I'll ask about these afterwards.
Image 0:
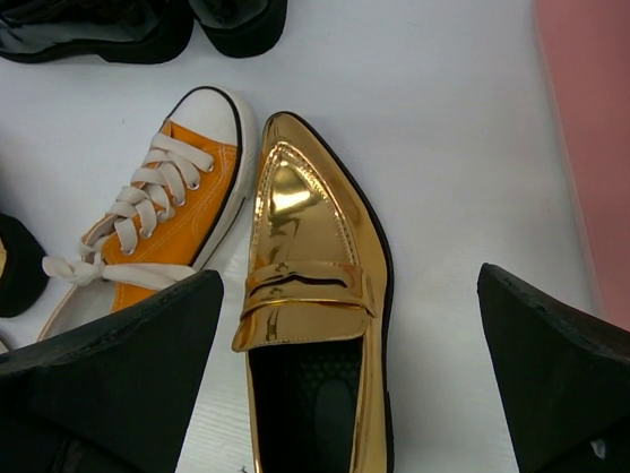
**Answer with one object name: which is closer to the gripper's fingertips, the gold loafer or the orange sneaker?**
gold loafer

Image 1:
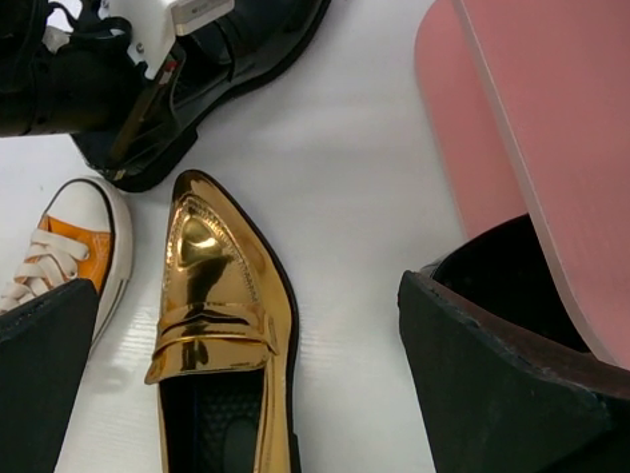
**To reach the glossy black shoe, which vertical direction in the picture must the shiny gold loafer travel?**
up

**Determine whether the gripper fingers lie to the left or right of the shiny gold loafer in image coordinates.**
right

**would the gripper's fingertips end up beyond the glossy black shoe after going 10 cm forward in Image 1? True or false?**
False.

